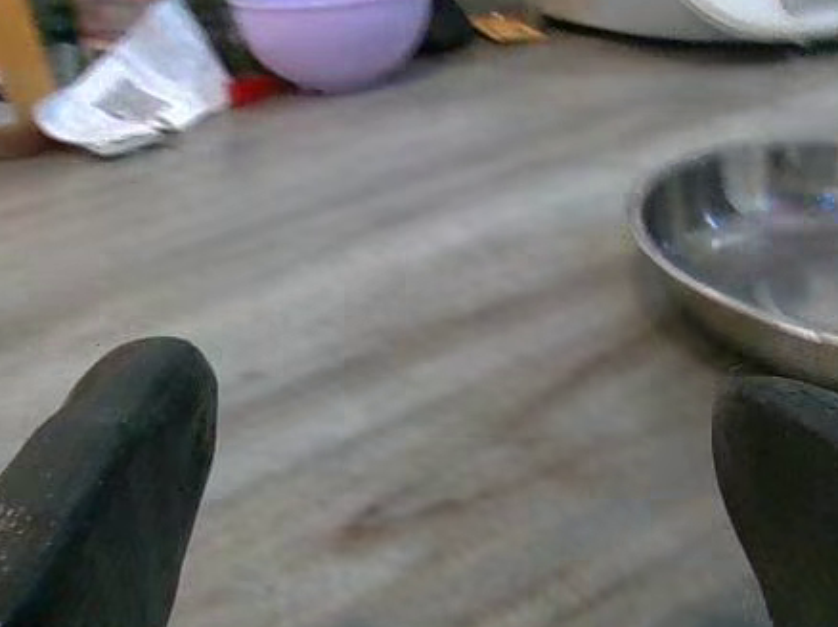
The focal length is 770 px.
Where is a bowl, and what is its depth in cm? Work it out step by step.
Position in the image: (335, 31)
Edges: (245, 41), (428, 25)
Size in the image = sqrt((428 - 245)**2 + (41 - 25)**2) = 184 px
Actual size ~ 12.6 cm
Distance from the camera = focal length * actual size / size in the image = 770 * 12.6 / 184 = 52.7 cm
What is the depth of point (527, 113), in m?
0.461
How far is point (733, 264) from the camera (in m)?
0.259
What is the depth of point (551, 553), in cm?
17.8
